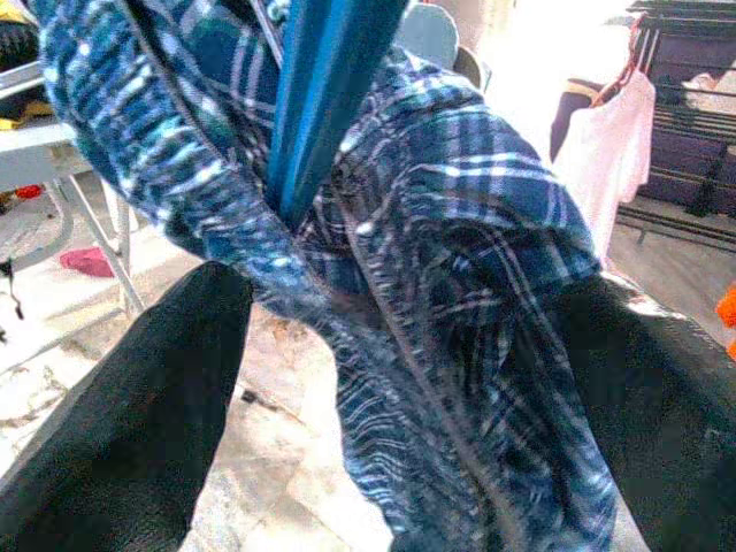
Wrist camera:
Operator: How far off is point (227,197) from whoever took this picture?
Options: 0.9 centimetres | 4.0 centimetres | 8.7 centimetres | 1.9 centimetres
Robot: 8.7 centimetres
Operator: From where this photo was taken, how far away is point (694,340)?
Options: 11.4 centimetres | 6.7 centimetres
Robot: 6.7 centimetres
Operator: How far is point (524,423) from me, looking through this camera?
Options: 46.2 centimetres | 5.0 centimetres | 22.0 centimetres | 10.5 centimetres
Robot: 10.5 centimetres
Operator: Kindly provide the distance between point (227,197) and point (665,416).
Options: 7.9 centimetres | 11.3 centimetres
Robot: 7.9 centimetres
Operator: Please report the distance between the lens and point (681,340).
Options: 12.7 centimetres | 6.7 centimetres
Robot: 6.7 centimetres
